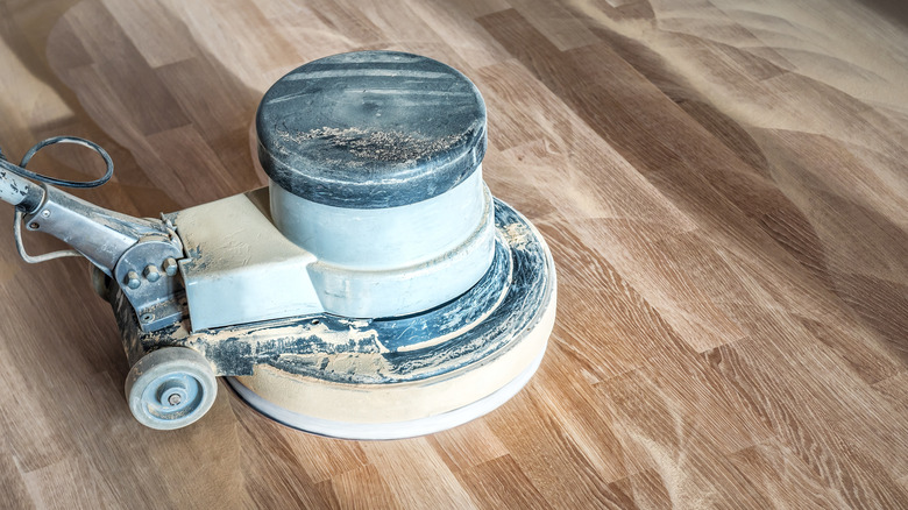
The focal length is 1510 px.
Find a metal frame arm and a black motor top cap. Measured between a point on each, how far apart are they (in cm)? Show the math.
Metal frame arm: pixel (90, 227), depth ≈ 152.9 cm
Black motor top cap: pixel (370, 130), depth ≈ 152.9 cm
Offset across the image ≈ 30.0 cm
Depth offset = 152.9 − 152.9 = 0.0 cm
Straight-line distance = √(offset across the image² + depth offset²) = √(30.0² + 0.0²) = 30.0 cm
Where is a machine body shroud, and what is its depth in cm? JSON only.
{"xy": [391, 351], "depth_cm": 161.0}
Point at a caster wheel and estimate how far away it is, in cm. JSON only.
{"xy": [170, 388], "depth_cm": 156.8}
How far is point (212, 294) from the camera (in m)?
1.563
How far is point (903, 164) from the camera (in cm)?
207.4
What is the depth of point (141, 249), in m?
1.563
